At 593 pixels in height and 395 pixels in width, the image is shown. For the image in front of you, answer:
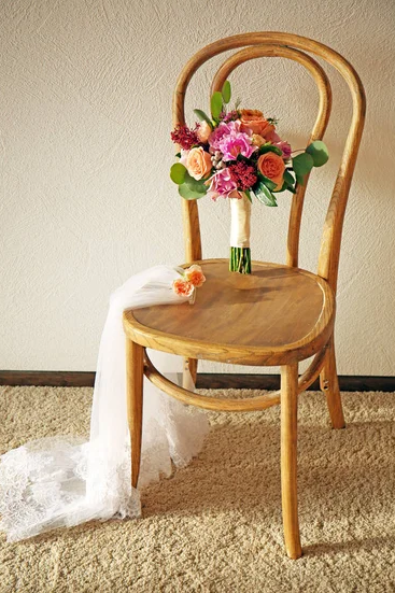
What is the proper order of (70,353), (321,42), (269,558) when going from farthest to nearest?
(70,353) → (321,42) → (269,558)

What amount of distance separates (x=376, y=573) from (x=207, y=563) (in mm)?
339

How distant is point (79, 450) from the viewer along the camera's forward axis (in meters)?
1.77

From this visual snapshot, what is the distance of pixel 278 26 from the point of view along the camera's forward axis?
1754mm

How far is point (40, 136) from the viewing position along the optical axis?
189cm

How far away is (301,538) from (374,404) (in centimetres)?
63

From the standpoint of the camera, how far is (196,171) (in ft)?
4.91

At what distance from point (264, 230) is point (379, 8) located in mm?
624

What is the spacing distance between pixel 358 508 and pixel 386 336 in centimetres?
61

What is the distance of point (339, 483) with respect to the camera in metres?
1.68

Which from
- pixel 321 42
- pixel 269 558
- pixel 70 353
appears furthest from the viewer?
pixel 70 353

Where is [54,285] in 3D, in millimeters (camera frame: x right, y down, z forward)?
(-417, -31, 2041)

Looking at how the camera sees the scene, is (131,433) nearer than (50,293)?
Yes

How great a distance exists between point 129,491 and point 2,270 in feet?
2.61

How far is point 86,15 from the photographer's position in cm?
178

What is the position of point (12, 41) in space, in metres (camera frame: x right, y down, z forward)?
(-0.48, -0.66, 1.81)

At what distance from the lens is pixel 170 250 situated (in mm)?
1987

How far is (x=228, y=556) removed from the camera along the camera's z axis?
145cm

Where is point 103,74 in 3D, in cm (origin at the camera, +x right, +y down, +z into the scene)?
(-24, -57, 182)

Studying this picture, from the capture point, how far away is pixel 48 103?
1859 mm

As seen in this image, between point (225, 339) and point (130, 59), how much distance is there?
0.85m

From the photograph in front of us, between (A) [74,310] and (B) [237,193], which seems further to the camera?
(A) [74,310]
